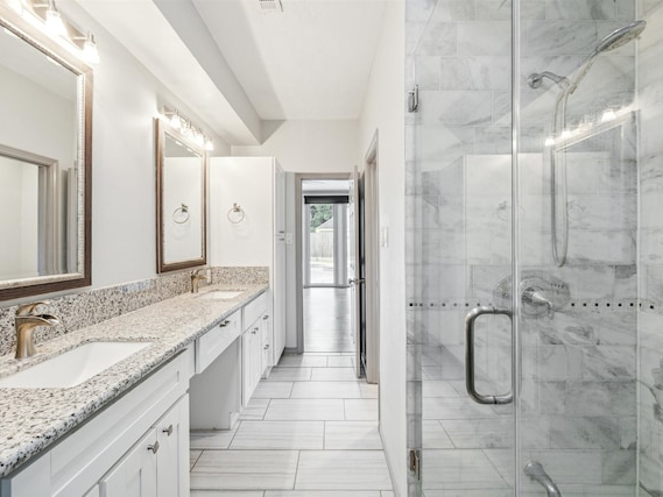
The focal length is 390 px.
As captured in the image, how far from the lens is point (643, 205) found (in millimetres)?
908

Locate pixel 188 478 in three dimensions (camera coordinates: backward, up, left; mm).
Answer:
(-1599, -944, 586)

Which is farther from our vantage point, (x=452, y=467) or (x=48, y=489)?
(x=452, y=467)

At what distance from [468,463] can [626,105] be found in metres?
1.08

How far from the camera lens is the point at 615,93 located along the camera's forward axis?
883 millimetres

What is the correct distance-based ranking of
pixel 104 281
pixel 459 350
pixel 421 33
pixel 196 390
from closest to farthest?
pixel 459 350
pixel 421 33
pixel 104 281
pixel 196 390

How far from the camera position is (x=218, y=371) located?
8.49ft

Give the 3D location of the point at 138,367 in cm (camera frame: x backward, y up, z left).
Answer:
(-118, -36, 58)

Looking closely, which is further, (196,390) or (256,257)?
(256,257)

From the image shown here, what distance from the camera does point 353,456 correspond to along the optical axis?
2295 millimetres

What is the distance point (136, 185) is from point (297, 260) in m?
2.23

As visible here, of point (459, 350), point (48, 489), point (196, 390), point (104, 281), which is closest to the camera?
point (48, 489)

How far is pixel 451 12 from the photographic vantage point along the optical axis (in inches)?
52.3

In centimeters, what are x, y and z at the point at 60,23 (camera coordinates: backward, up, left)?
(-157, 90, 109)

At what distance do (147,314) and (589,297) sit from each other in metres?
2.01

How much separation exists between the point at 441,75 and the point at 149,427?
1.58 m

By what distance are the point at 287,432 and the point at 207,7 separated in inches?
104

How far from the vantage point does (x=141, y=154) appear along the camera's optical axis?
7.81ft

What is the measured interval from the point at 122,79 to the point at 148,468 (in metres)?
1.94

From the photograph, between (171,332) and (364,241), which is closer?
(171,332)

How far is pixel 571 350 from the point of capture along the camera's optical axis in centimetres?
90

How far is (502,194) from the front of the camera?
1.02m

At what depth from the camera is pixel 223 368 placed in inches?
102
